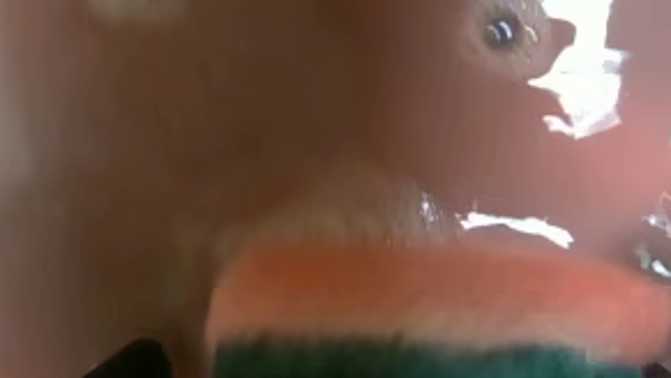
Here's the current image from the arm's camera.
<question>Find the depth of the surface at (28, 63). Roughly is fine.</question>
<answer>Around 94 mm</answer>
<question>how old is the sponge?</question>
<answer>Can't tell from a photo</answer>
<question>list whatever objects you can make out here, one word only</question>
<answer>Sponge</answer>
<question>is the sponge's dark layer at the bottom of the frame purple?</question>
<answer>No, that layer is dark green.</answer>
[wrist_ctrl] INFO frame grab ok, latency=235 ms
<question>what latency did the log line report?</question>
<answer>235 ms</answer>
